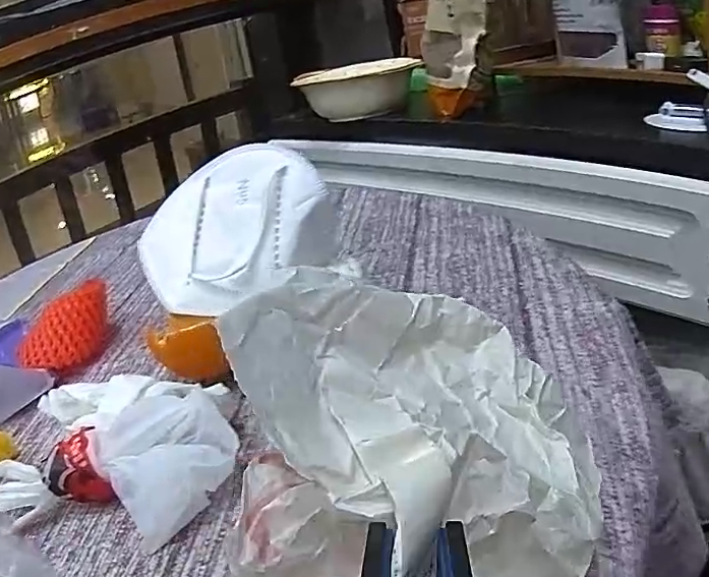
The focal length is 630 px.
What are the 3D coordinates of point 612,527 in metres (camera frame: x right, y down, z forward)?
(0.096, 0.087, 0.205)

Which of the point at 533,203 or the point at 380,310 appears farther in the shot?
the point at 533,203

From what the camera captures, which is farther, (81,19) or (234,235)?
(81,19)

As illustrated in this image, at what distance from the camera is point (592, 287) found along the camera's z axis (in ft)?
1.223

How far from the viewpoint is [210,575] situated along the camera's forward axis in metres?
0.230

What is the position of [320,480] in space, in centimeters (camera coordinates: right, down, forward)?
(-0.8, 4.3, 13.7)

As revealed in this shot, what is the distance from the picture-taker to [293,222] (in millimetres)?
343

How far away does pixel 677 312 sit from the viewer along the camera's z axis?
0.576 meters

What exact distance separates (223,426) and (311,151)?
2.347ft

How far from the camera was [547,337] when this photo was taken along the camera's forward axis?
0.337 m

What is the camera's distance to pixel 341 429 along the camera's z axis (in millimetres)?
146

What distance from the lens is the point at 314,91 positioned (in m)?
0.877

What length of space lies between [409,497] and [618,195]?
20.88 inches

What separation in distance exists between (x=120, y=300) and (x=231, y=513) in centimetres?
32.2

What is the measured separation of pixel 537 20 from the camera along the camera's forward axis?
0.880 meters

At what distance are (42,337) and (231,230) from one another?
6.89 inches

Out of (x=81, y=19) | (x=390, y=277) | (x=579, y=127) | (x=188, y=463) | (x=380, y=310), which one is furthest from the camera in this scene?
(x=81, y=19)

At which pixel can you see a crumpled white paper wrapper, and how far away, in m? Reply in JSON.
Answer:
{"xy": [415, 414], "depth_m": 0.150}
